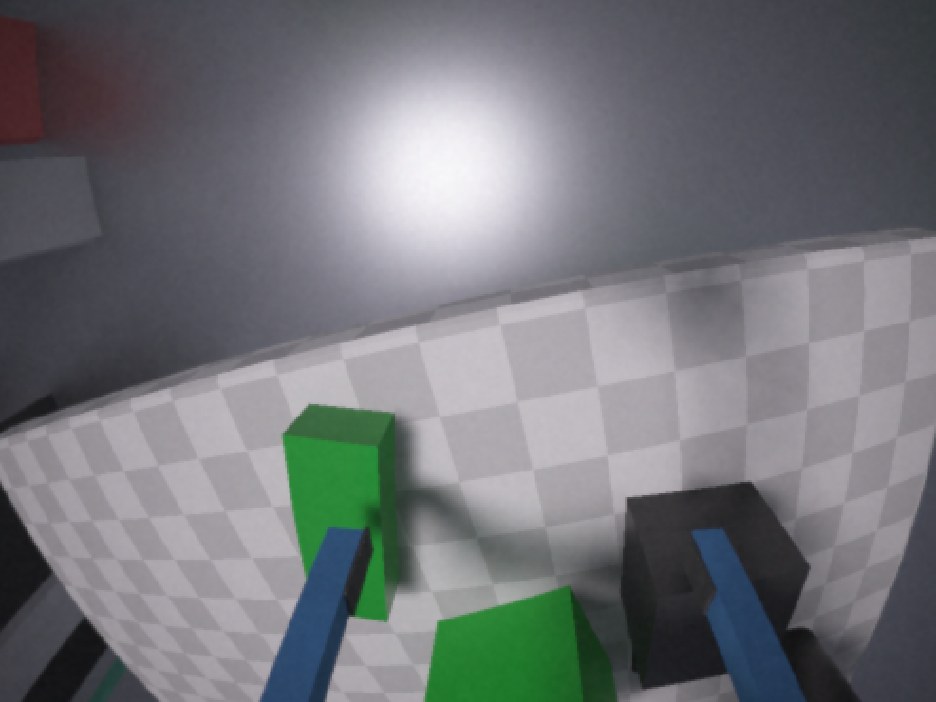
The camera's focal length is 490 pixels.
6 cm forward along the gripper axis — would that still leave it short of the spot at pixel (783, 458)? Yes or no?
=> no
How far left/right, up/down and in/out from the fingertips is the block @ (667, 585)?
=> That's 4.1 cm right, 1.0 cm down and 1.0 cm back.
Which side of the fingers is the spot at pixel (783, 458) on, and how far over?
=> Around 10.2 cm right.
